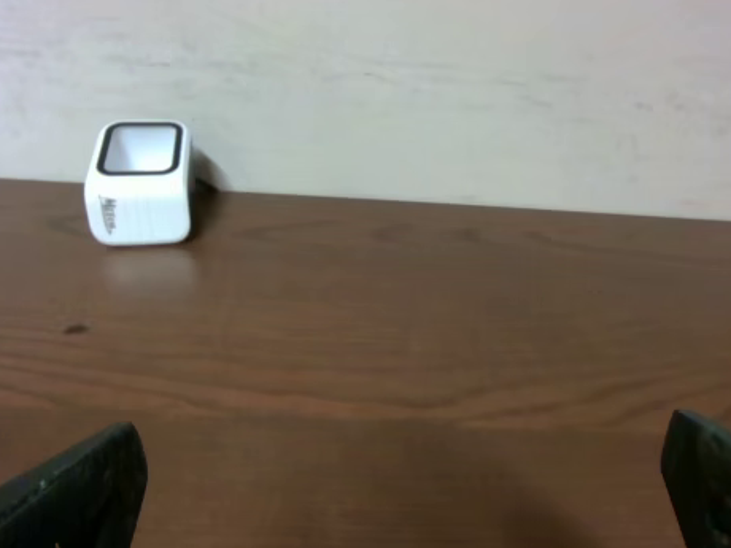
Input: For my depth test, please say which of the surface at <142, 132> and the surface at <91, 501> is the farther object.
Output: The surface at <142, 132>.
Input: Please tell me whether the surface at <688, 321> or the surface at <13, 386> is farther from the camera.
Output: The surface at <688, 321>.
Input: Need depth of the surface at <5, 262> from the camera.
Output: 46.2cm.
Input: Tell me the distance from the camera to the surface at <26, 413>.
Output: 31.7cm.
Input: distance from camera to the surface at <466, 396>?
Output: 34.0cm.
